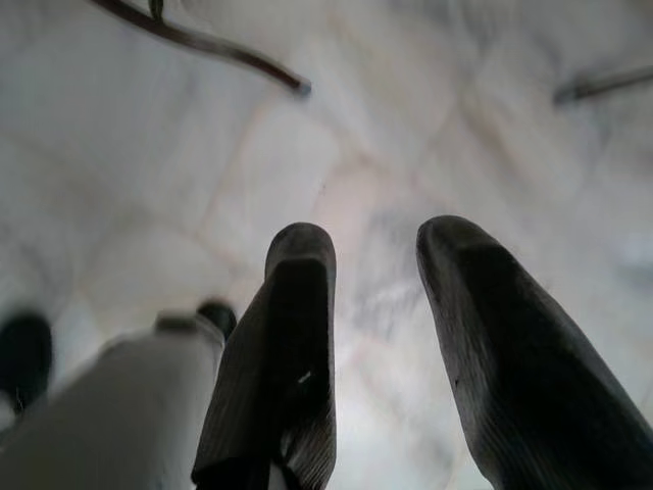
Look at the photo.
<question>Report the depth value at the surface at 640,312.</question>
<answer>0.824 m</answer>
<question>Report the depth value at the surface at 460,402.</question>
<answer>0.078 m</answer>
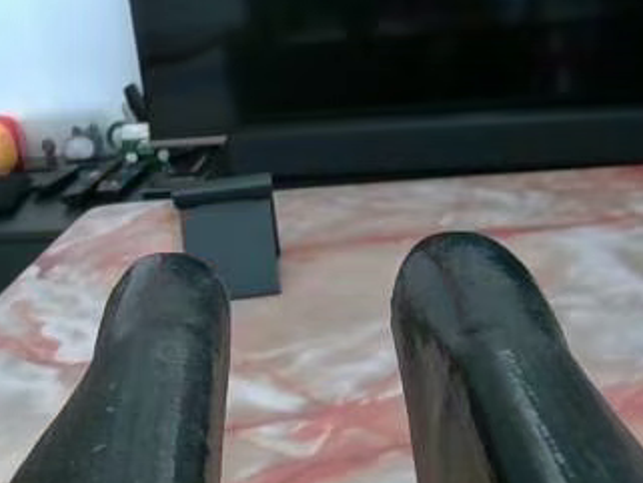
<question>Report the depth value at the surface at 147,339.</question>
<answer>0.079 m</answer>
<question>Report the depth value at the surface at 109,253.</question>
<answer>0.668 m</answer>
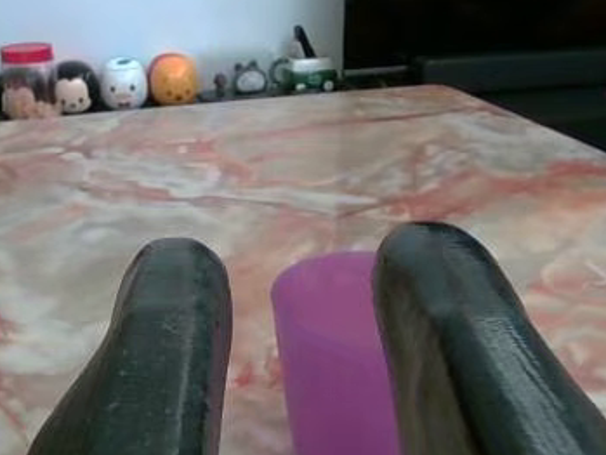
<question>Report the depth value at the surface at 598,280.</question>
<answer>0.472 m</answer>
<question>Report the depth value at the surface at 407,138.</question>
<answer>0.762 m</answer>
